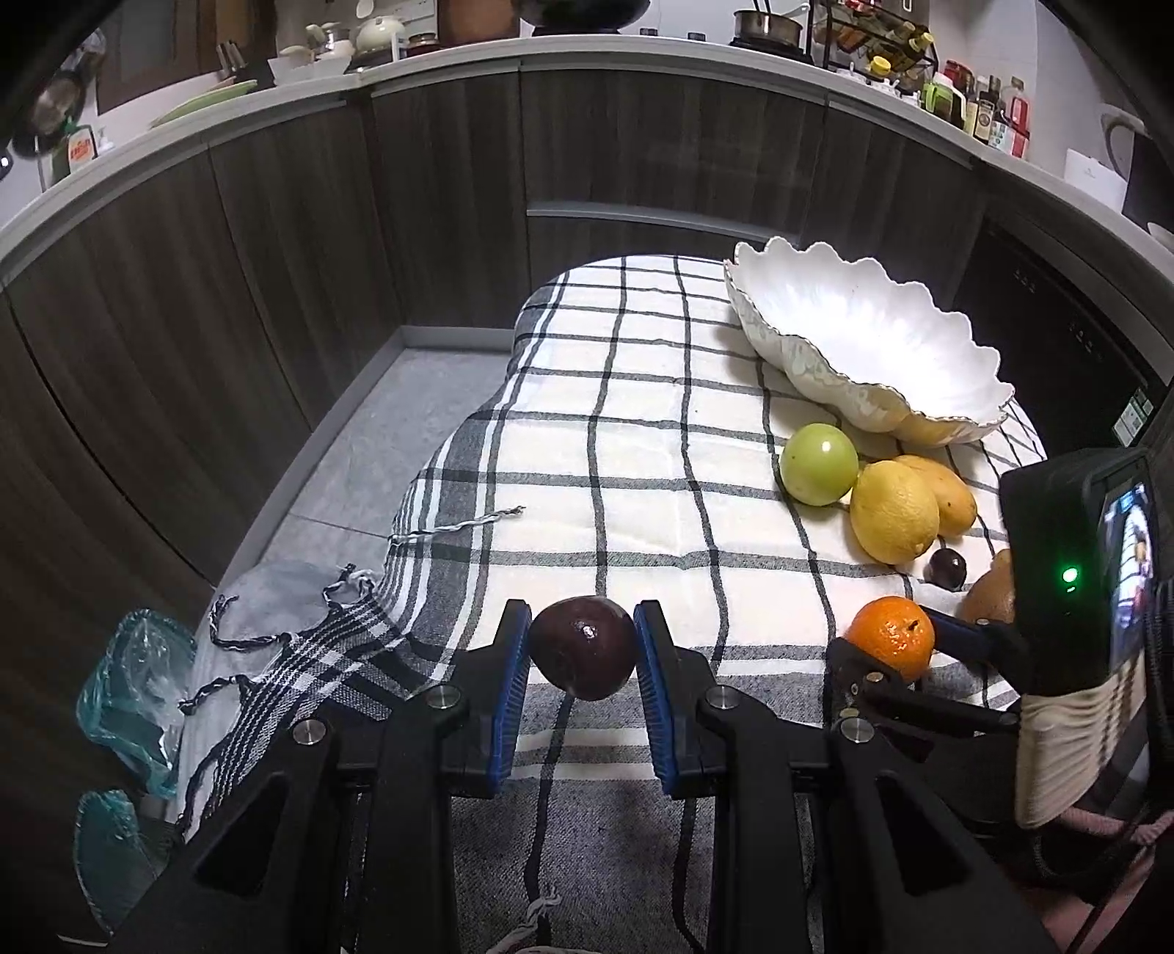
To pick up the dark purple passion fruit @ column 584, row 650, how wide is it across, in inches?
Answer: 1.0 in
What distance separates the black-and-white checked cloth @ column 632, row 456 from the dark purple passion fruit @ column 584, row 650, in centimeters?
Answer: 18.6 cm
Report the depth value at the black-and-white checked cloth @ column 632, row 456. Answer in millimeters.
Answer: 274 mm
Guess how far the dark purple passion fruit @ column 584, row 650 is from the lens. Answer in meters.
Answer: 0.101 m
